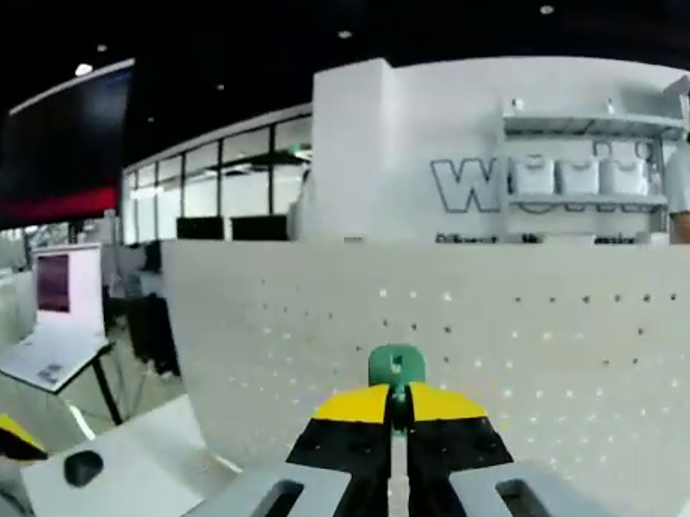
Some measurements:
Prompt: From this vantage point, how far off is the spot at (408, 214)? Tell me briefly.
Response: 9.0 feet.

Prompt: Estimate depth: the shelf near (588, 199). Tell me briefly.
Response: Close to 5.1 feet.

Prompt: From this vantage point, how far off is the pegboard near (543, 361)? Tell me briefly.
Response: 0.6 feet.

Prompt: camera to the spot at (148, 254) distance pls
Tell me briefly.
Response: Looks like 8.6 feet.

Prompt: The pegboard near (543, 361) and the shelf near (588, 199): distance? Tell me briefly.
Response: About 6.4 feet, straight-line.

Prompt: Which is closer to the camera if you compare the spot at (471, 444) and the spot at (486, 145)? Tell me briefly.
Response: Should be the spot at (471, 444).

